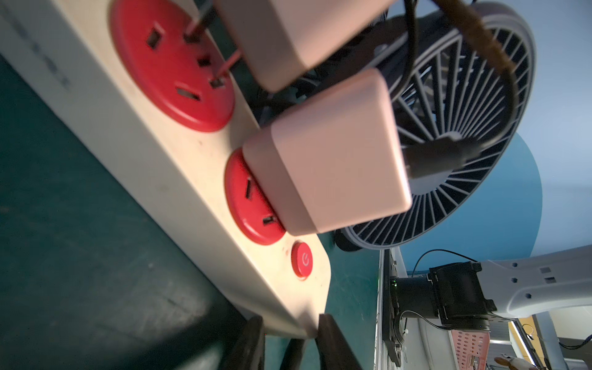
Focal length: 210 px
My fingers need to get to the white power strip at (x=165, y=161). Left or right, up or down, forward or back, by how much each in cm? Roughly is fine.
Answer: 3 centimetres left, 7 centimetres up and 1 centimetre back in the hand's frame.
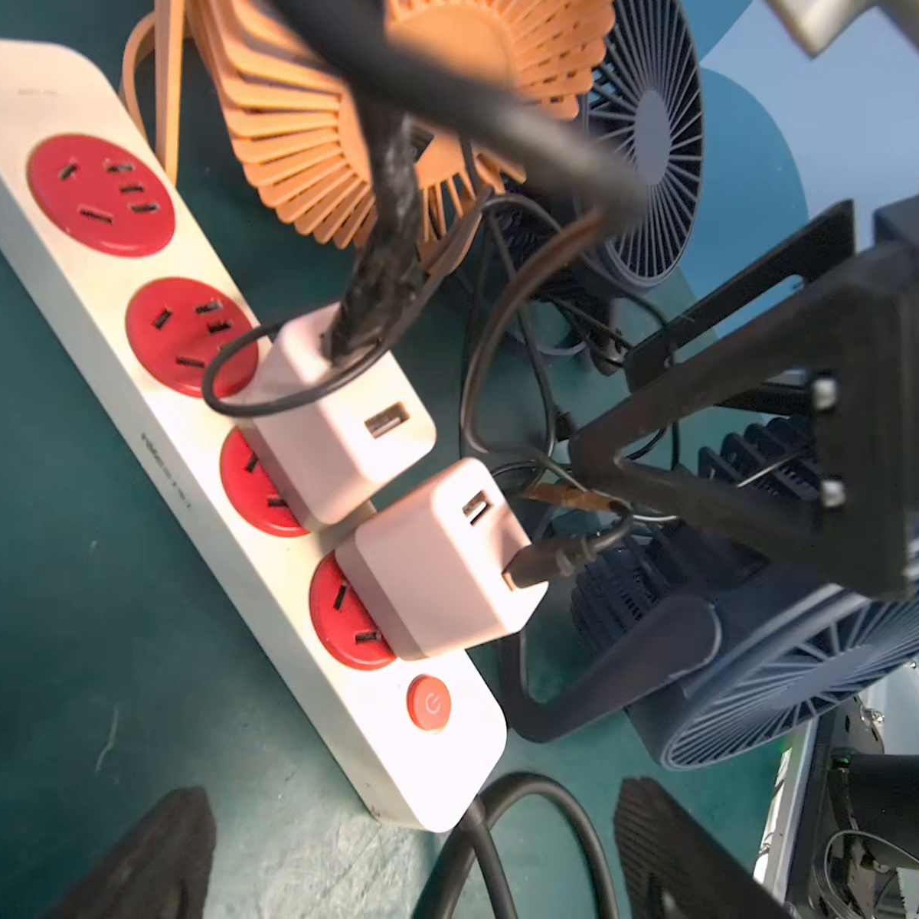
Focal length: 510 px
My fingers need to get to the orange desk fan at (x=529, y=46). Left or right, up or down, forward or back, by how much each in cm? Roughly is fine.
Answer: 4 centimetres right, 13 centimetres up and 15 centimetres forward in the hand's frame.
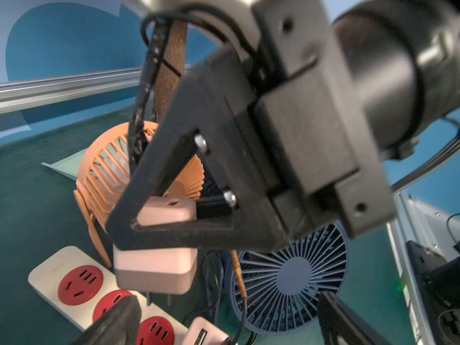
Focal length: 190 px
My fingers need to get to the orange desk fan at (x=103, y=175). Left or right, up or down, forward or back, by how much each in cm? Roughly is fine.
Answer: 12 centimetres left, 1 centimetre up and 10 centimetres forward in the hand's frame.
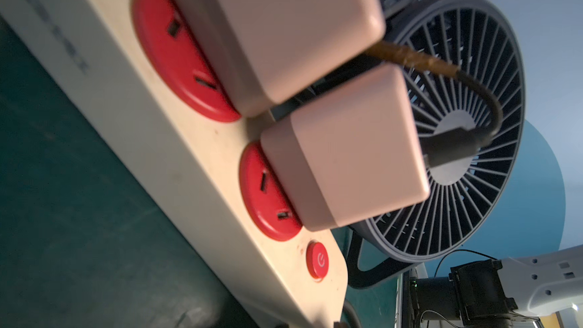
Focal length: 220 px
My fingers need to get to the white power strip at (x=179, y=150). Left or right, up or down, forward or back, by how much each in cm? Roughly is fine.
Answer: 3 centimetres left, 7 centimetres up and 1 centimetre back in the hand's frame.
